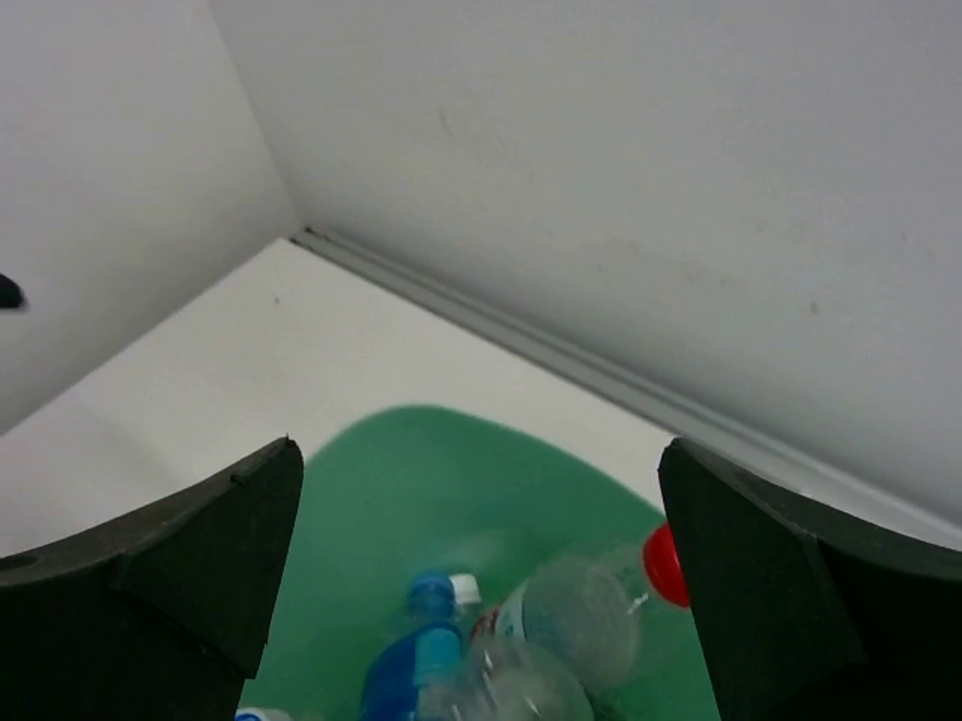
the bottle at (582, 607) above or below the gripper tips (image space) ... Below.
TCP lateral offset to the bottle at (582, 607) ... Right by 4.2 centimetres.
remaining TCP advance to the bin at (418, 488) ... 8.7 centimetres.
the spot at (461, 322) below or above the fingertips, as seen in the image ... Above.
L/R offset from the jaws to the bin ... Left by 3.8 centimetres.
